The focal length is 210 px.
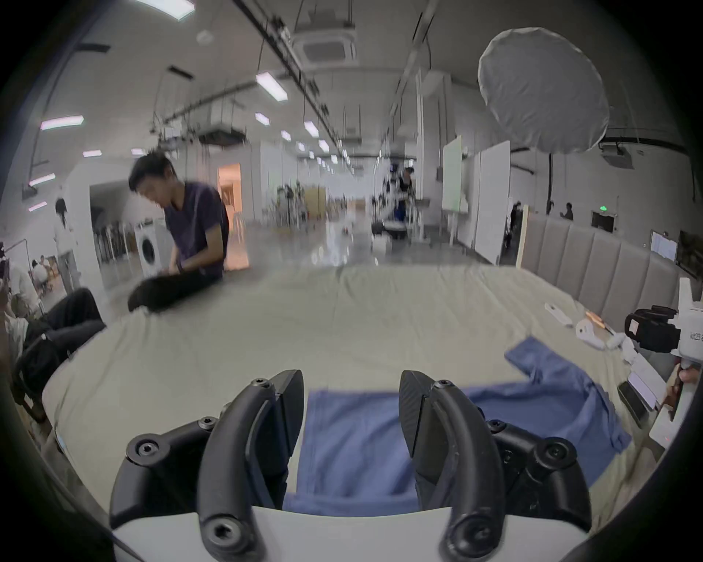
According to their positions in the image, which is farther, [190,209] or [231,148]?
[231,148]

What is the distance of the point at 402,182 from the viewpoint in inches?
145.70

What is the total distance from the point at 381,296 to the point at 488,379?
0.44m

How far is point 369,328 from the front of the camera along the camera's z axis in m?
0.53

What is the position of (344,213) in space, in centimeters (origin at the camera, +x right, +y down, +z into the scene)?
(-24.2, -221.2, 651.0)

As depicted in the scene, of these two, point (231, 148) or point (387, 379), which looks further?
point (231, 148)

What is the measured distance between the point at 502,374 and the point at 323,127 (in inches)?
315.36

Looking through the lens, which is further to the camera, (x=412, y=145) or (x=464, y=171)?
(x=412, y=145)

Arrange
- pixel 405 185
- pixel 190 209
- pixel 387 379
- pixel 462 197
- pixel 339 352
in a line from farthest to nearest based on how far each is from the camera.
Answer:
pixel 405 185 > pixel 462 197 > pixel 190 209 > pixel 339 352 > pixel 387 379

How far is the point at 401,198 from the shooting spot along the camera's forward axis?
12.329 feet

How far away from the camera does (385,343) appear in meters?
0.48

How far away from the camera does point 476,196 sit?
297.2cm

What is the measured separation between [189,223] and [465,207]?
3.87 metres

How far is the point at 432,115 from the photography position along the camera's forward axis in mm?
4395

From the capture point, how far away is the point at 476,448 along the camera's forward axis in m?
0.04

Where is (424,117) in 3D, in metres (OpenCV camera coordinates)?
(2.056, -4.662, 4.465)

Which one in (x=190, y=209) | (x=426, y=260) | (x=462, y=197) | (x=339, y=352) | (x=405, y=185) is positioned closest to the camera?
(x=339, y=352)

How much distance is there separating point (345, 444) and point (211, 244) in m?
0.89

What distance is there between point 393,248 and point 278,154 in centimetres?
586.7

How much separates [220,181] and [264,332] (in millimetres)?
7785

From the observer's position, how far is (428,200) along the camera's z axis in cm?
377.8

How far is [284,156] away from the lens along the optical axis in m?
6.30

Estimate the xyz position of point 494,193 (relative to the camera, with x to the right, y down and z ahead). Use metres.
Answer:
(2.033, -1.274, 2.350)
